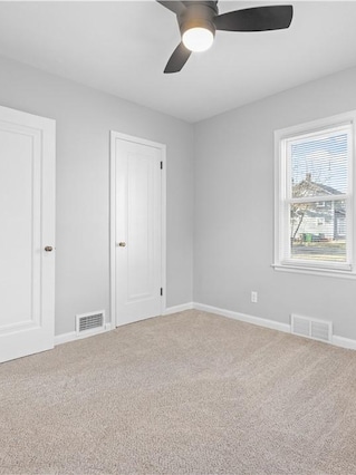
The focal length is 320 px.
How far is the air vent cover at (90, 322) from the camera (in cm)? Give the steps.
Edge pixels: (76, 325), (104, 319)
Real size: about 31.3 cm
Apparent size = sqrt((104 - 76)^2 + (325 - 319)^2) = 29 px
Depth = focal length * real size / apparent size = 320 * 31.3 / 29 = 345.4 cm
